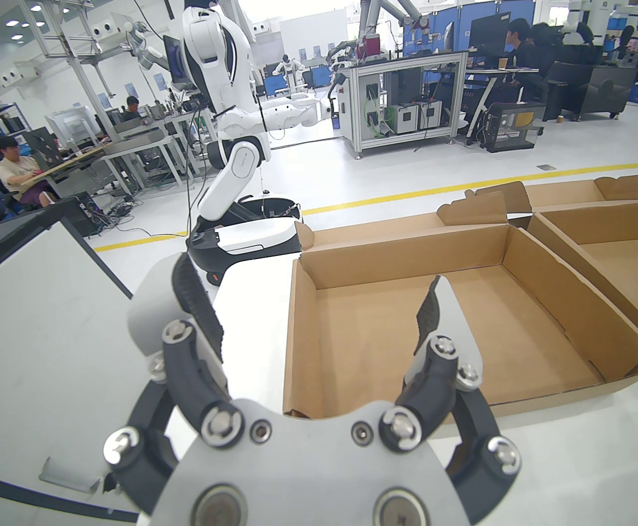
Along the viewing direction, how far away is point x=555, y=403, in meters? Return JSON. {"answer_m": 0.208}
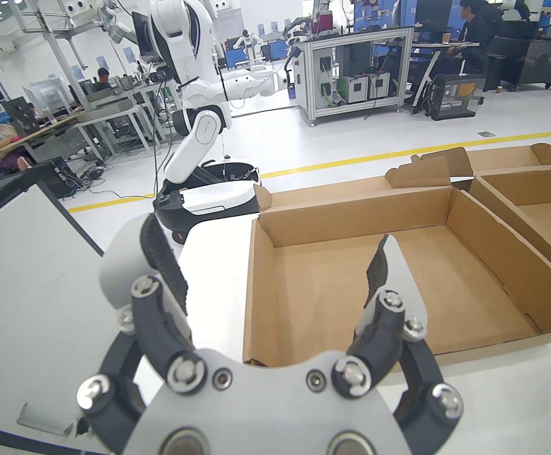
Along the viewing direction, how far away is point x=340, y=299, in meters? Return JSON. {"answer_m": 0.295}
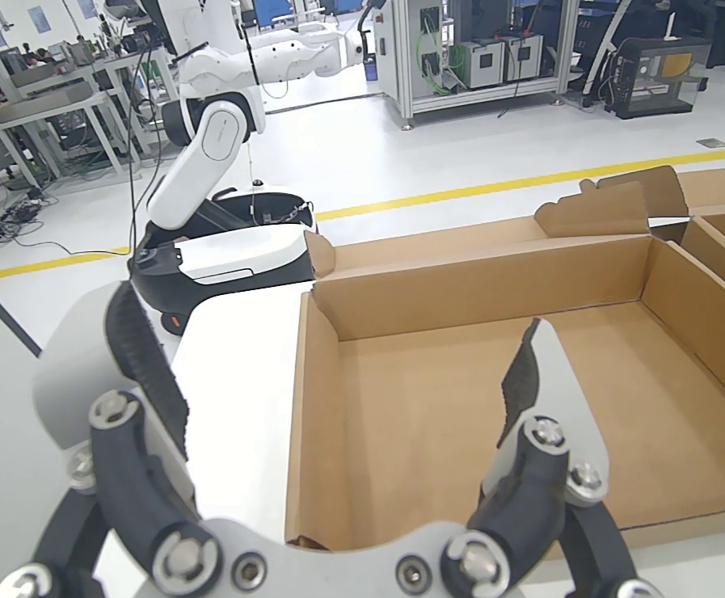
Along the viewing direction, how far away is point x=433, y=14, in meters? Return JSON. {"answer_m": 2.576}
